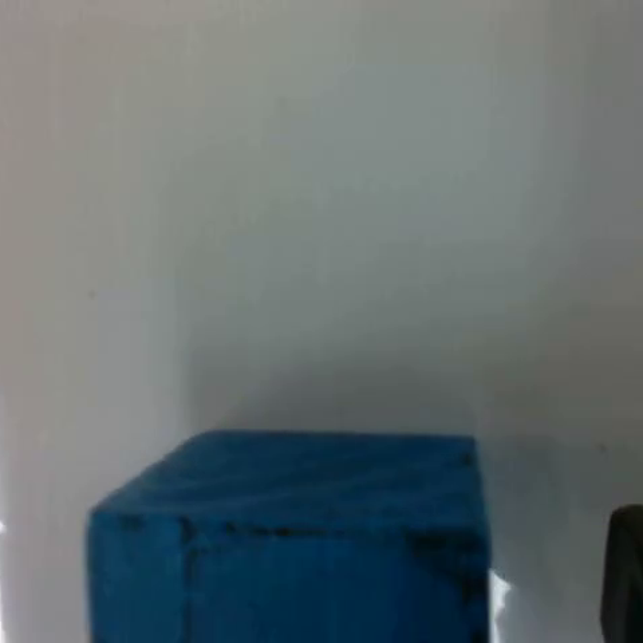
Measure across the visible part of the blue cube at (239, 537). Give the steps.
Physical size ≈ 5.2 cm
Opposite edges: (87, 537), (486, 537)
Apparent size = 486 − 87 = 399 px
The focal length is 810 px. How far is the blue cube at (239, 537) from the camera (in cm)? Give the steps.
Depth = focal length × physical size ÷ apparent size = 810 × 5.2 ÷ 399 = 10.6 cm
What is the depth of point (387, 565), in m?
0.103
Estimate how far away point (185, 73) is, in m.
0.153
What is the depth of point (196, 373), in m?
0.158
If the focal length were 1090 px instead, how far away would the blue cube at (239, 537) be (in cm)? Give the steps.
Depth = focal length × physical size ÷ apparent size = 1090 × 5.2 ÷ 399 = 14.2 cm
